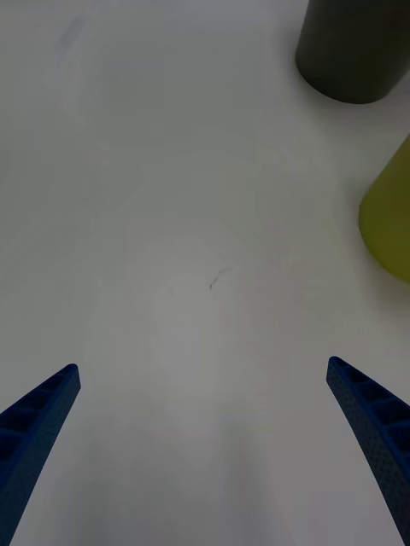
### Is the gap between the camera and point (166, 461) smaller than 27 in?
Yes.

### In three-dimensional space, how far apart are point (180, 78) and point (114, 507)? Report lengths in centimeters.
Straight line: 50.3 cm.

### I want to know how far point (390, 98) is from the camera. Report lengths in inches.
Around 19.7 in.

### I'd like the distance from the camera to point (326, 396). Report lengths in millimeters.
Around 328 mm.

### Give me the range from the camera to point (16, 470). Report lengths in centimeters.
9.4 cm, roughly.

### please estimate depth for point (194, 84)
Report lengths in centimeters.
Roughly 45.9 cm.

